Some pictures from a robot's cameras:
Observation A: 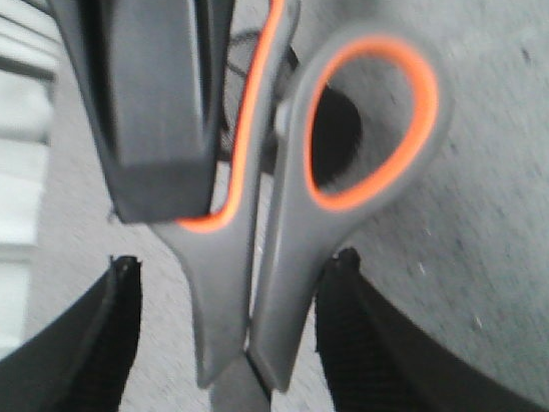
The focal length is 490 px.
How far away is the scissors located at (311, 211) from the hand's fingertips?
Roughly 0.028 m
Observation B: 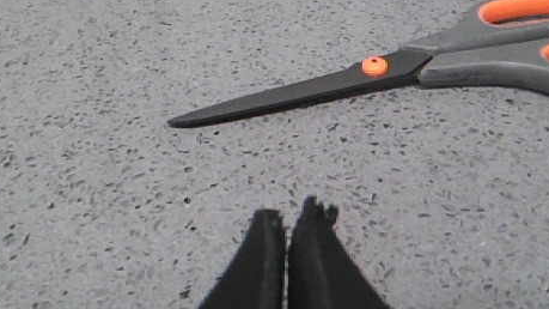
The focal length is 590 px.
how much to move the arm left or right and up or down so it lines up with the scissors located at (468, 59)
Right: 0.072 m, up: 0.000 m
